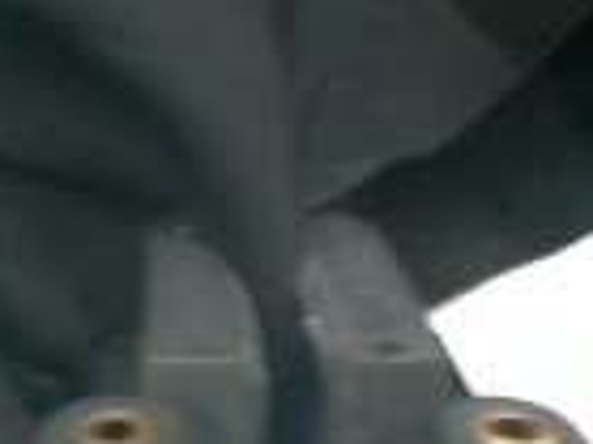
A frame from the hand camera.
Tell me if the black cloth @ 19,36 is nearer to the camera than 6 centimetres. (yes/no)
no
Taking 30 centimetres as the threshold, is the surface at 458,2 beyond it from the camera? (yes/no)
no
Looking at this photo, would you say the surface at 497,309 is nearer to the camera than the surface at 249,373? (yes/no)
no
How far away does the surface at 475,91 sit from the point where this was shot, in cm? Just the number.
15
